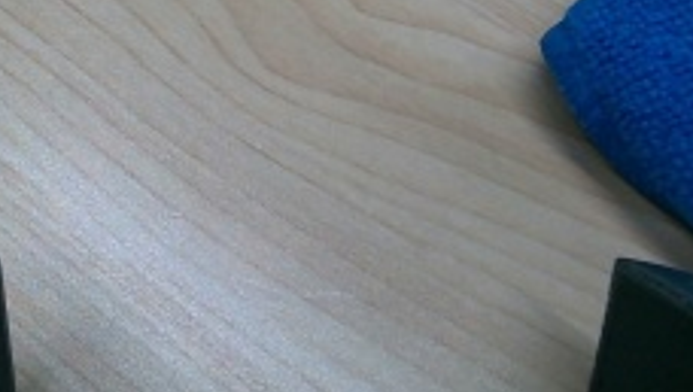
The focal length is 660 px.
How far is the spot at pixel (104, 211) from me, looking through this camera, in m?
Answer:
roughly 0.109 metres
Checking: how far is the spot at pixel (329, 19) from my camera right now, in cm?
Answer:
roughly 13.9 centimetres
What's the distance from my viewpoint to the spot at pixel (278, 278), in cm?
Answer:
roughly 10.7 centimetres
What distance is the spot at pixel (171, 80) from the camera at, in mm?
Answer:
roughly 126 millimetres
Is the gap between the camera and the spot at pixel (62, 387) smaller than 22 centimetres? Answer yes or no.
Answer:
yes
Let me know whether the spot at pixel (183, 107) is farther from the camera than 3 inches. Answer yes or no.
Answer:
yes
